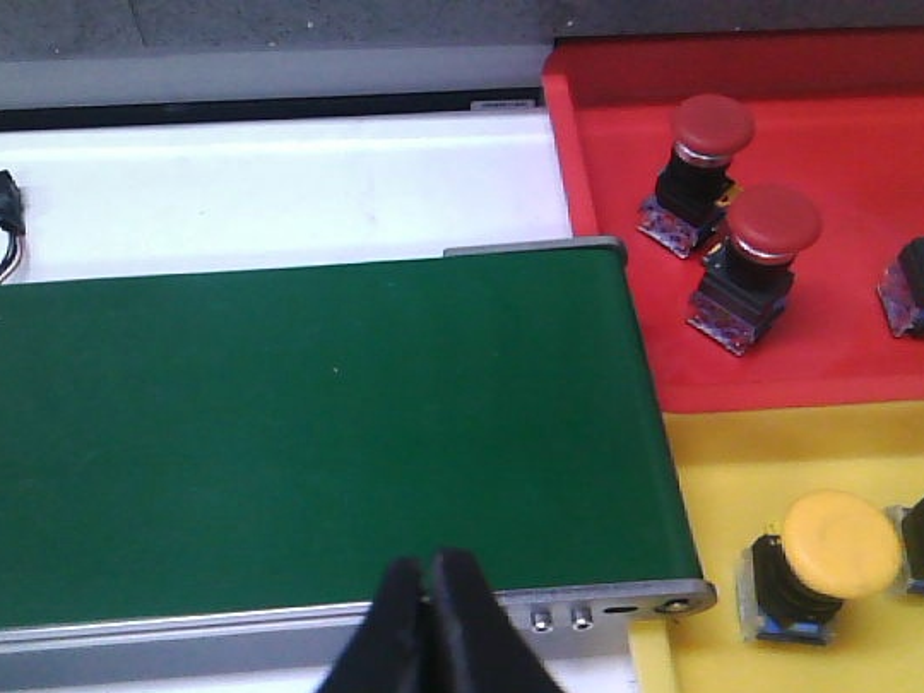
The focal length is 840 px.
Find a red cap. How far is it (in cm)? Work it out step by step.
Location: (712, 124)
Opposite edges: (673, 125), (753, 125)
Apparent size = 753 - 673 = 80 px
True size: about 3.6 cm
Depth = focal length * true size / apparent size = 840 * 3.6 / 80 = 37.8 cm
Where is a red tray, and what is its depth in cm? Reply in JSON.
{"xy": [864, 115], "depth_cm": 49.7}
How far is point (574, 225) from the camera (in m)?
0.418
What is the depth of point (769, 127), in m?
0.495
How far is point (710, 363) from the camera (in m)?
0.407
